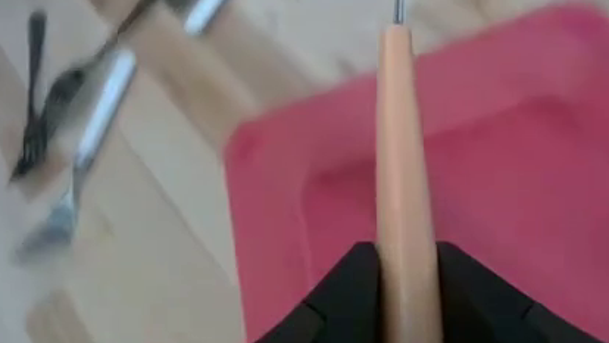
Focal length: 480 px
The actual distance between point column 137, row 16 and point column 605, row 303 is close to 39.0 centimetres.
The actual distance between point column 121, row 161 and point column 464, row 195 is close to 24.6 centimetres.
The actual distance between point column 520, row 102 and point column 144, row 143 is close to 25.7 centimetres.
